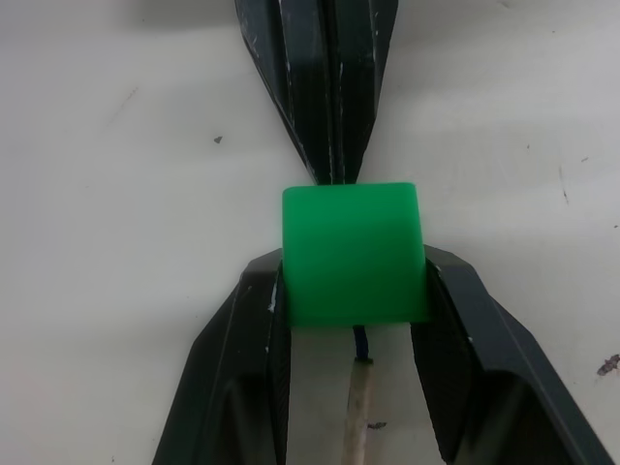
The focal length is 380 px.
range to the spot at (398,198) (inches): 3
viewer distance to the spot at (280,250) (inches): 4
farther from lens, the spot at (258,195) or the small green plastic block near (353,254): spot at (258,195)
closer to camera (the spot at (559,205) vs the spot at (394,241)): spot at (394,241)
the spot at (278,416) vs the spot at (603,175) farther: spot at (603,175)
